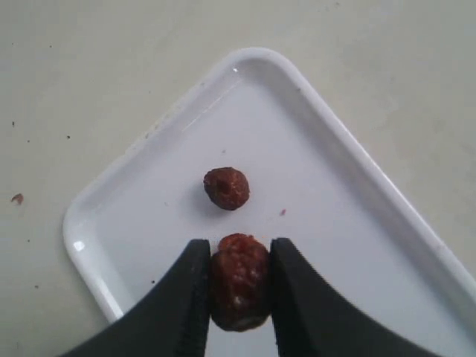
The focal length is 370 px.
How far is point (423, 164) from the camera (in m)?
0.19
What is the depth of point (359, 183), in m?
0.20
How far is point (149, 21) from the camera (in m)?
0.24
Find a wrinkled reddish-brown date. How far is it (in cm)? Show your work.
Position in the image: (240, 263)
Edge pixels: (210, 282), (268, 282)
Apparent span = 268 - 210 = 58 px
True span ≈ 1.6 cm
Distance = focal length * true span / apparent span = 370 * 1.6 / 58 = 10.2 cm
